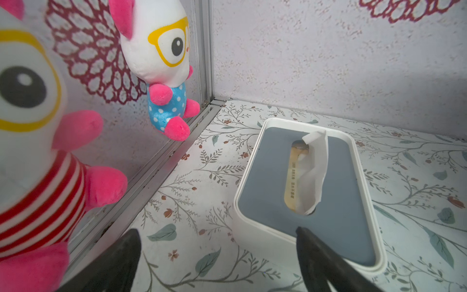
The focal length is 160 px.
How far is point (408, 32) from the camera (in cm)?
28.6
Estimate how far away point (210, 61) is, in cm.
44.0
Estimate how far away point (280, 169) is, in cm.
18.6
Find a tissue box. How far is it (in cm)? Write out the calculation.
Location: (343, 222)
Endpoints: (235, 194), (370, 198)
Apparent span = sqrt((370 - 235)^2 + (198 - 194)^2) = 135 px
Physical span ≈ 12.7 cm
Distance from the camera = focal length * physical span / apparent span = 160 * 12.7 / 135 = 15.1 cm
